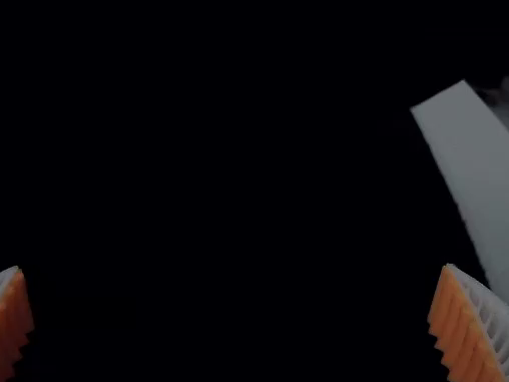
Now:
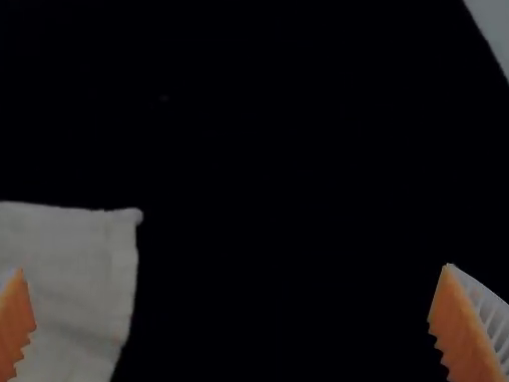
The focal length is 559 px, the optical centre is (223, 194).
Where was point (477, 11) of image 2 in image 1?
[436, 158]
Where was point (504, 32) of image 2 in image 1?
[455, 172]
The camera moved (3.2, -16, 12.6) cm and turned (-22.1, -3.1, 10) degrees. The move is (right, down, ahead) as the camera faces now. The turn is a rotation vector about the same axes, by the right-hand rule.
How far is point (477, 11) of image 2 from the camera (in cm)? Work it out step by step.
Match in image 1: (436, 158)
Lens distortion: too large to triangulate
Depth by eye ≈ 43.0 cm
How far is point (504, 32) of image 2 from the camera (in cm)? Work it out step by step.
Match in image 1: (455, 172)
Lens distortion: too large to triangulate
Depth by eye ≈ 41.1 cm
